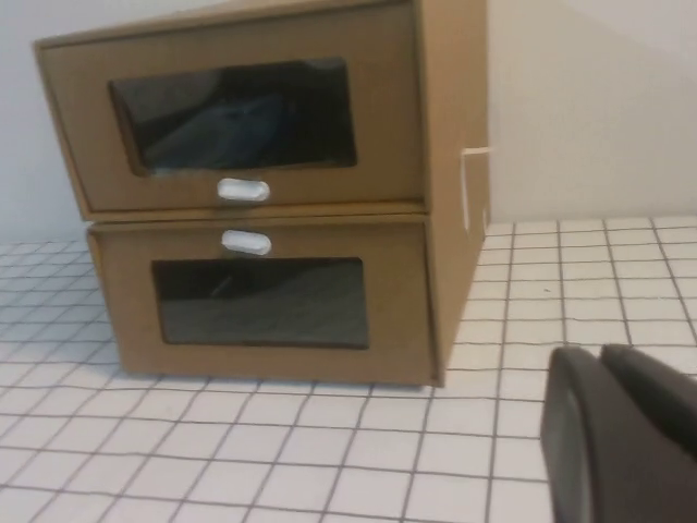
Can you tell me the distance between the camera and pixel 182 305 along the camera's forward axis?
54.8 cm

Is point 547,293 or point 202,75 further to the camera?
point 547,293

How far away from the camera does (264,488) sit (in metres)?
0.440

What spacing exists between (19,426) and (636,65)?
68.5cm

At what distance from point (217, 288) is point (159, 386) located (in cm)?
11.6

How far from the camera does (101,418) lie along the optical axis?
54.3cm

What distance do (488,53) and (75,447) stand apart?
564 millimetres

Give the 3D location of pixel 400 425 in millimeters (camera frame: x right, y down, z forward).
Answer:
(44, 114, 479)

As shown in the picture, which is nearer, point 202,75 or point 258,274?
point 202,75

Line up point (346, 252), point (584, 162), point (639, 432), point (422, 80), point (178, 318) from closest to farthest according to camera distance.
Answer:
point (639, 432) < point (422, 80) < point (346, 252) < point (178, 318) < point (584, 162)

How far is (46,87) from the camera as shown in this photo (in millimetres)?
480

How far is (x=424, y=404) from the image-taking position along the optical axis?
19.61 inches

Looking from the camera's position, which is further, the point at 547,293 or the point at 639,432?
the point at 547,293

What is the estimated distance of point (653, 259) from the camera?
0.660 metres

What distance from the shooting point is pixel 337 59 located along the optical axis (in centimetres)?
41.9

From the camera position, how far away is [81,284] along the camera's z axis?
0.818 meters

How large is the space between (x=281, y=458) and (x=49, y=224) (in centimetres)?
67.0

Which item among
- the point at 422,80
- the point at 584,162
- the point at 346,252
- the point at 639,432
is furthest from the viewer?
the point at 584,162

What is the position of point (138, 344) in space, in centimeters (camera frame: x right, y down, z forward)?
(-17.6, 6.7, 57.9)

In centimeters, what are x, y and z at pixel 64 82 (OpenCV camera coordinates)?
(-19.7, -13.4, 47.5)

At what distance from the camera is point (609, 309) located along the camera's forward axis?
22.96 inches

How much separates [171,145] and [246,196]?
0.067 m

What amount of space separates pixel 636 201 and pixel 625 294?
0.200 m
